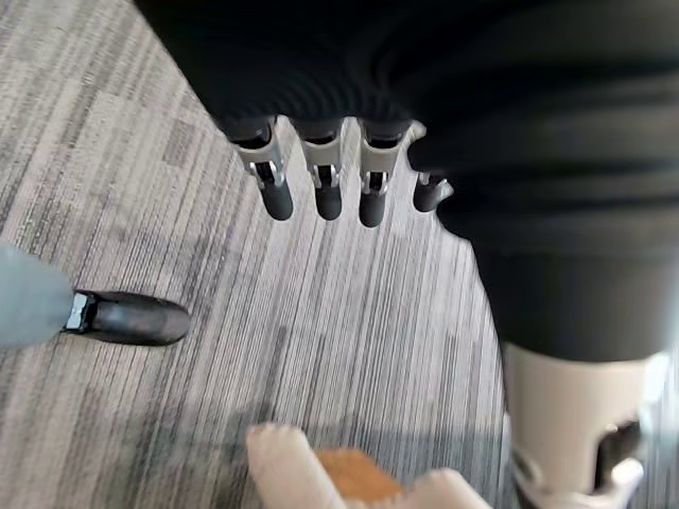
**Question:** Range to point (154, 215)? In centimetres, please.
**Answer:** 48.3 cm

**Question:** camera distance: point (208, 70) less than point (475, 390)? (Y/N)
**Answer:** Y

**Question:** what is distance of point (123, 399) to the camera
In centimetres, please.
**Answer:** 44.2 cm

